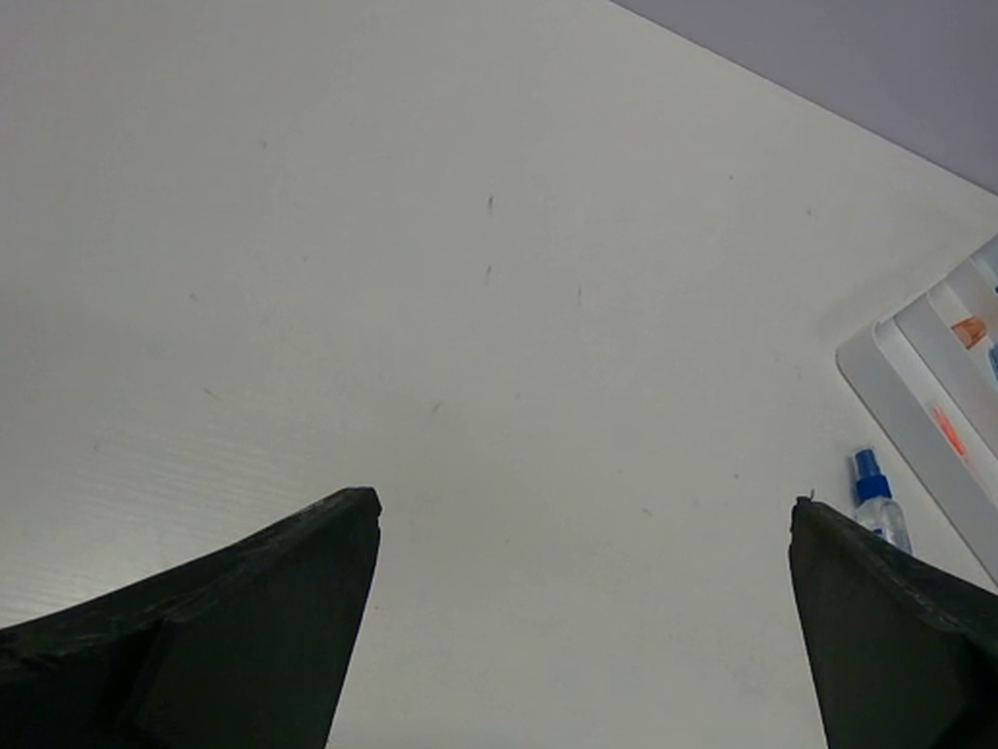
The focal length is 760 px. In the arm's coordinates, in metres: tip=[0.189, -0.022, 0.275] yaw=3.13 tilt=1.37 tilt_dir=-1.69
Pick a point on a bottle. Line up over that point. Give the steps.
Bottle: at (875, 502)
Spot straight below the gripper: (356, 678)
Offset right in the image ~ 0.329 m
Offset up in the image ~ 0.138 m
Image right, in the arm's axes = (cos(yaw), sin(yaw)) = (cos(3.13), sin(3.13)) = (-1.000, 0.012)
Image up, in the arm's axes = (-sin(yaw), cos(yaw)) = (-0.012, -1.000)
Move = offset right * image right + offset up * image up = 0.329 * (-1.000, 0.012) + 0.138 * (-0.012, -1.000) = (-0.331, -0.134) m
Target = tip + move = (0.189, -0.022) + (-0.331, -0.134) = (-0.142, -0.156) m
Length of the move = sqrt((-0.331)**2 + (-0.134)**2) = 0.357 m
Already lined up (within 0.02 m)? 0.357 >= 0.02, so no
